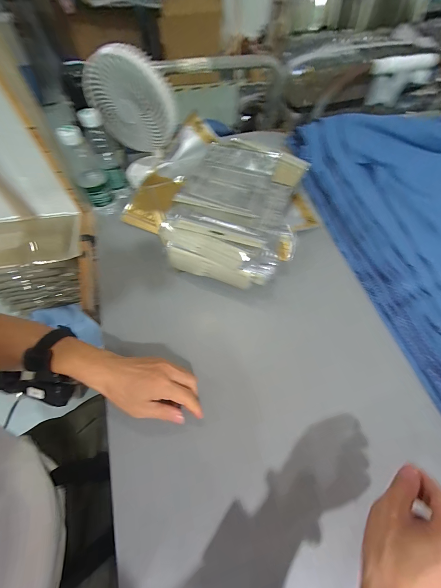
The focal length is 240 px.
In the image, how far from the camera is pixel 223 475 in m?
0.344

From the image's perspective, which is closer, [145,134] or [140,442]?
[140,442]

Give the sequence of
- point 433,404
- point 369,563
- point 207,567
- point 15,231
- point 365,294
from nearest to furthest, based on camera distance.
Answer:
point 369,563 → point 207,567 → point 433,404 → point 365,294 → point 15,231

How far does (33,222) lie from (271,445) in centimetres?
69.0

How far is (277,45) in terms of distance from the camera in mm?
950

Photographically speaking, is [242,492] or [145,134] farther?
[145,134]

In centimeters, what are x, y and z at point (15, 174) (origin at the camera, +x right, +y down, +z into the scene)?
(-43.8, -25.6, 50.6)

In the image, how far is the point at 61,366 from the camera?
0.317 metres

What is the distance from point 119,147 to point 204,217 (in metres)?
0.263

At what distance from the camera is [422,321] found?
418 millimetres

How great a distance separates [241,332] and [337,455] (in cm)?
24.1

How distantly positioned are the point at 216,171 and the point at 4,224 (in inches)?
20.22

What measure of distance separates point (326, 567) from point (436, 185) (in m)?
0.755

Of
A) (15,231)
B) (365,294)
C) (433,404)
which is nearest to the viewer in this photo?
(433,404)

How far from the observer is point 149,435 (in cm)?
36.3

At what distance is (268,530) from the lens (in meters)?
0.308

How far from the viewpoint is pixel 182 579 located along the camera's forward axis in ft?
0.941

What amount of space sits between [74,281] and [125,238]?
176 millimetres

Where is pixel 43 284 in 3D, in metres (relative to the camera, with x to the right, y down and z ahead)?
(-0.422, -0.023, 0.565)

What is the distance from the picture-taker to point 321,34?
781 millimetres

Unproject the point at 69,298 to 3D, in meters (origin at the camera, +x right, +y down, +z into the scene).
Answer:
(-0.401, 0.013, 0.629)

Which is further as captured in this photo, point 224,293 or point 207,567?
point 224,293

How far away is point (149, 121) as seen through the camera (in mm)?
454
